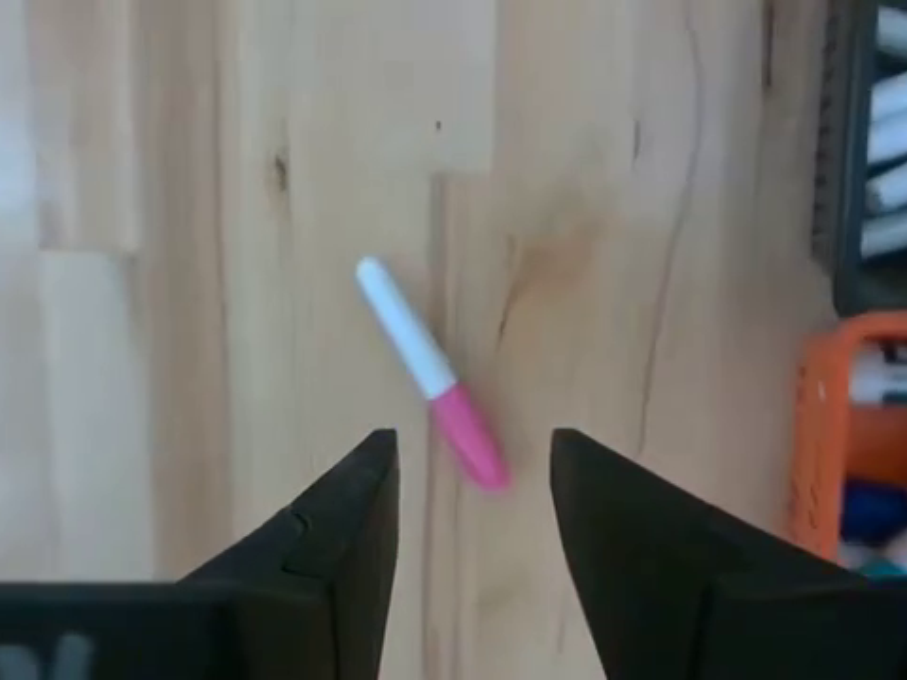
Q1. Still short of the orange bin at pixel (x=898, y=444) after the jaws advance 4 inches straight ahead?
A1. no

Q2. How far ahead along the tool axis is the pink marker at pixel (x=458, y=418) from the TCP? Answer in a sentence.
A2. Looking down the gripper's axis, the fingertips are behind the pink marker at pixel (x=458, y=418) by 3.3 inches.

Q3. left or right to line up w/ the orange bin? Answer in a sentence.
A3. Measured against the claw, the orange bin lies right.

